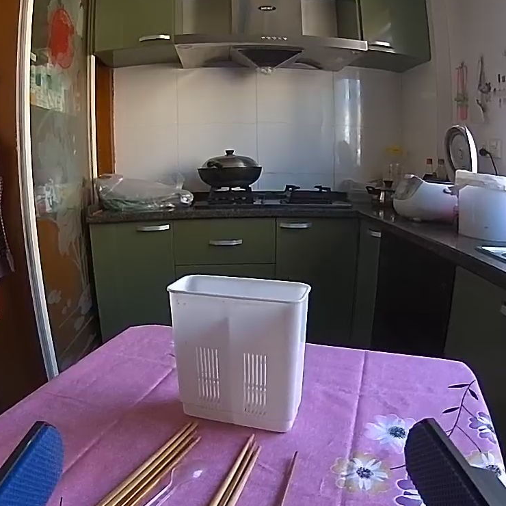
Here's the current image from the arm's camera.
Using the white slotted utensil holder at 238,352 as the origin, is the wok up or down along the image's vertical axis? up
Would the robot find the white slotted utensil holder at 238,352 narrow enough for its fingers, which open to 20 centimetres? yes
To be at the wok, must the white slotted utensil holder at 238,352 go farther from the camera or closer to it? farther
